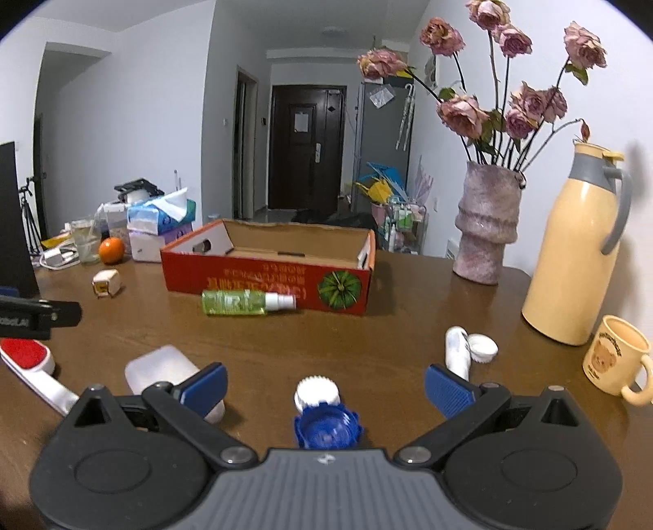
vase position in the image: column 487, row 228
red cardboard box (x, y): column 265, row 281
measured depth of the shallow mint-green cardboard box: Not found.
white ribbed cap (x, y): column 317, row 395
